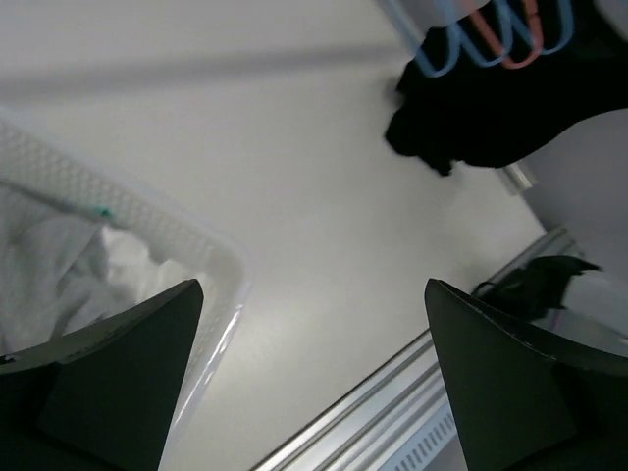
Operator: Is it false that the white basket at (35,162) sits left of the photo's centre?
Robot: No.
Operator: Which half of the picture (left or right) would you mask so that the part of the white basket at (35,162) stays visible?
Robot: Right.
